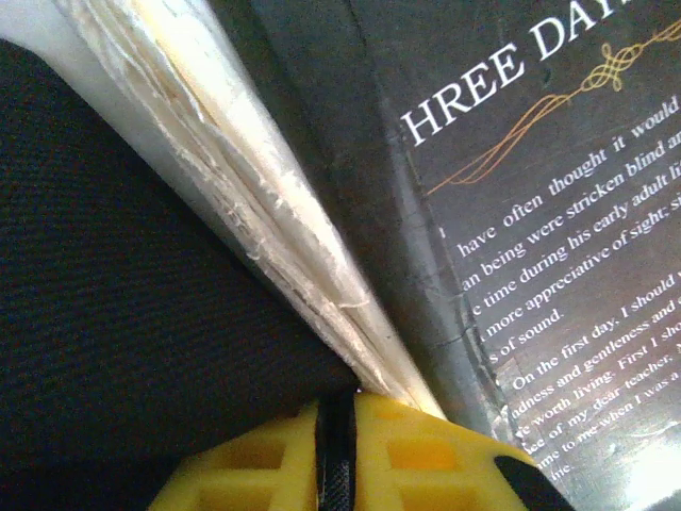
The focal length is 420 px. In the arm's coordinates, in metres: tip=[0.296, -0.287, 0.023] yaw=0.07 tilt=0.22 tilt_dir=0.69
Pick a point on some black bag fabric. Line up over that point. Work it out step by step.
Black bag fabric: pixel (145, 346)
Going straight down, the gripper lands at: (337, 411)
Gap right in the image ~ -0.031 m
Gap up in the image ~ 0.033 m
Image right, in the arm's axes = (cos(yaw), sin(yaw)) = (cos(0.07), sin(0.07)) = (0.998, 0.070)
Image up, in the arm's axes = (-sin(yaw), cos(yaw)) = (-0.070, 0.998)
Move = gap right * image right + gap up * image up = -0.031 * (0.998, 0.070) + 0.033 * (-0.070, 0.998) = (-0.033, 0.031) m
Target = tip + move = (0.296, -0.287) + (-0.033, 0.031) = (0.263, -0.256) m
Distance to move = sqrt((-0.033)**2 + 0.031**2) = 0.045 m
Lined up before the move (within 0.02 m)? 0.045 >= 0.02, so no
